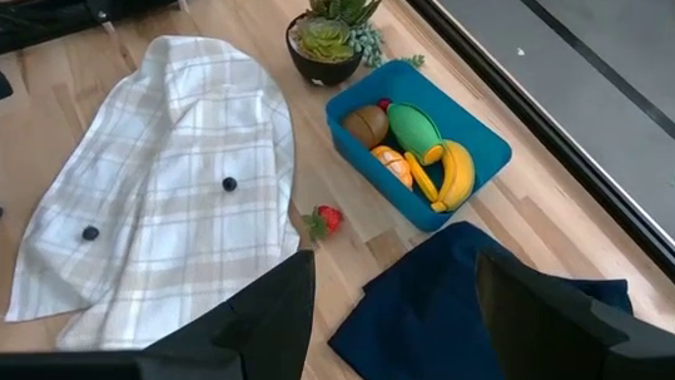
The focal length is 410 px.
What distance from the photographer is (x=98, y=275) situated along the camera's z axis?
41.8 centimetres

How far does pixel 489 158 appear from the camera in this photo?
462 mm

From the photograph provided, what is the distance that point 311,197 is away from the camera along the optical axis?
0.476 m

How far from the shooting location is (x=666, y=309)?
41.6cm

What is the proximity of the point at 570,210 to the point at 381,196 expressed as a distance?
0.751 feet

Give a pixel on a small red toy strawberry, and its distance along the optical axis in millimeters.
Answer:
(323, 220), 430 millimeters

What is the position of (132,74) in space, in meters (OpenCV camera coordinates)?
(-0.263, -0.148, 0.540)

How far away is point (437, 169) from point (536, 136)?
0.494ft

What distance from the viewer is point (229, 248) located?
42.1 cm

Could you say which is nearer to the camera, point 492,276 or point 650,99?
point 492,276

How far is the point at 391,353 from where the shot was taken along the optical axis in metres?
0.390

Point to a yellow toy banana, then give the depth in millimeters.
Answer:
(456, 173), 457 millimeters

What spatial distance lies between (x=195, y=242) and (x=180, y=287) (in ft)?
0.157

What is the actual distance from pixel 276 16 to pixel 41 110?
33.3cm

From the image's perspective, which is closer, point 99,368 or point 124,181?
point 99,368

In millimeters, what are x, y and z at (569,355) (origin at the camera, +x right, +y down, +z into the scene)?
(38, 27, 64)

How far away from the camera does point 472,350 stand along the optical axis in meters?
0.387

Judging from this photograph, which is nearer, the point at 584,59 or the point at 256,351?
the point at 256,351

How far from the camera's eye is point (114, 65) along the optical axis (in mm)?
567
